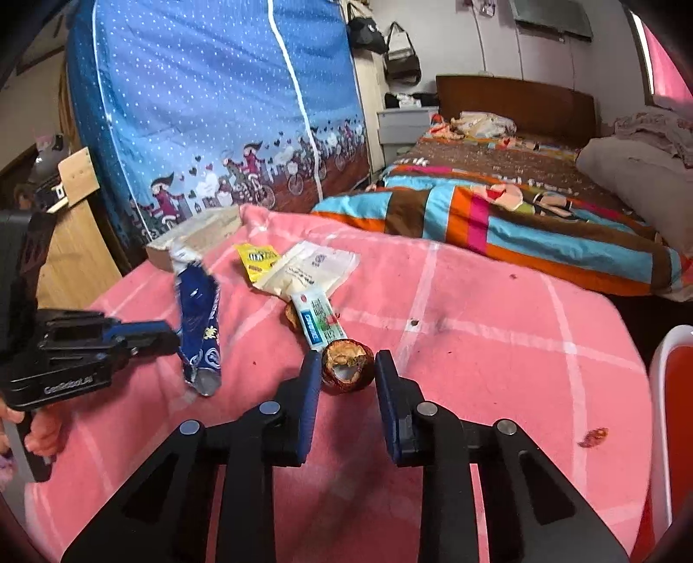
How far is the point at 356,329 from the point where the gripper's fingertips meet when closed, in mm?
35

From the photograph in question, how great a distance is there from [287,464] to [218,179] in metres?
0.87

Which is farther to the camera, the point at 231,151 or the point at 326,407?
the point at 231,151

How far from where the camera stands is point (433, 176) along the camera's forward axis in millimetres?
704

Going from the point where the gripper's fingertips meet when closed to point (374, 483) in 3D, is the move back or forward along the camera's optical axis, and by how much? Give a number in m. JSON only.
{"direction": "back", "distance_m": 0.046}

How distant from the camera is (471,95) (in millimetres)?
1514

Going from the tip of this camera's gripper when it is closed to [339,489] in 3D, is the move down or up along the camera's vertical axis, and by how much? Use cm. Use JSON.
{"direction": "down", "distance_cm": 4.2}

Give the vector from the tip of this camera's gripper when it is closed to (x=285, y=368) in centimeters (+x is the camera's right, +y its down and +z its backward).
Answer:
(-3.4, 0.7, -1.3)

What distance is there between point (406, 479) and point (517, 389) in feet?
0.23

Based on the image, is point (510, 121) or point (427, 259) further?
point (510, 121)

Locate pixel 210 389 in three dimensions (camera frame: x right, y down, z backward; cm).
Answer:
(-7.4, 5.5, -12.7)

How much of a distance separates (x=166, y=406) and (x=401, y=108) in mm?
2129

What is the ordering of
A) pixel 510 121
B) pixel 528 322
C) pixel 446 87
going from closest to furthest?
pixel 528 322 < pixel 510 121 < pixel 446 87

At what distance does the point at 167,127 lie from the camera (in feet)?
1.74

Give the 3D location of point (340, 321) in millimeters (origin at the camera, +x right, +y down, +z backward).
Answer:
(-2, 20, -170)

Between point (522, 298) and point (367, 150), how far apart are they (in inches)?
66.48

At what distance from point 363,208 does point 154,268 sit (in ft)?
1.26

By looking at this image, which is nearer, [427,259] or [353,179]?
[427,259]

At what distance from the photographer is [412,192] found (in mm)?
472

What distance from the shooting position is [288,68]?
817 millimetres

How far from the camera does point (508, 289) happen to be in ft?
0.53

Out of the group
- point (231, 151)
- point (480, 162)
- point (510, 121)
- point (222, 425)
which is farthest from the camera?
point (510, 121)

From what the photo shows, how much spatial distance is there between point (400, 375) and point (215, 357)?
9.8cm

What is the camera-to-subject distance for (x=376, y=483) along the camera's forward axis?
0.273ft

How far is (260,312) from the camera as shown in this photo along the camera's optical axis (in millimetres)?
185

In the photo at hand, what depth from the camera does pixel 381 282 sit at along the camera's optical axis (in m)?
0.20

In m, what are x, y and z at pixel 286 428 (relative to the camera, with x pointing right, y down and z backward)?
(-0.017, 0.042, -0.071)
